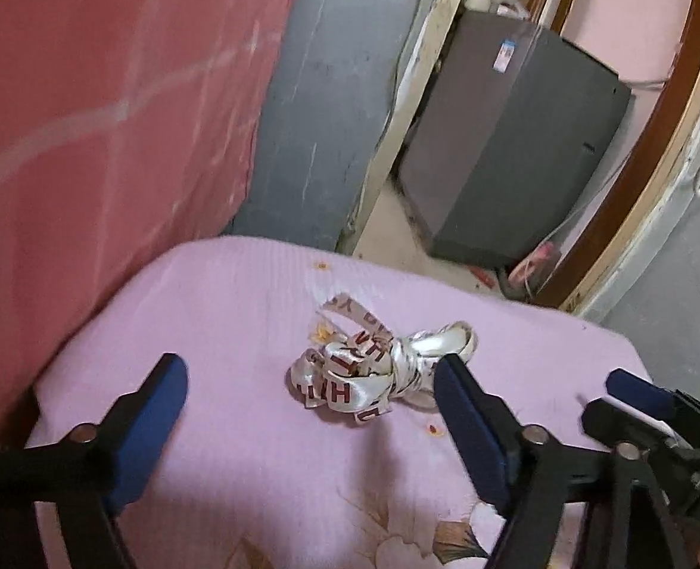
Query: Checking: how far is the pink floral cloth at [245, 300] from the spot at [593, 164]? (in mm)
Result: 1305 mm
Query: how far away is the spot at [529, 259] from the spot at [11, 251]
(in mm)
Result: 1372 mm
Query: The spot at [11, 251] or the pink floral cloth at [245, 300]: which one is nearer the camera?
Result: the spot at [11, 251]
Query: Camera distance of the spot at [55, 470]? (in mm)
Result: 50 mm
Query: Could you tell me how far apart the spot at [538, 411] and the spot at [55, 470] really are? (in mm)
Result: 240 mm
Query: Estimate the camera's range to the spot at [593, 164]. (in mm)
Result: 1020 mm
Query: depth from camera for the spot at [538, 411]
(in mm)
Result: 202 mm
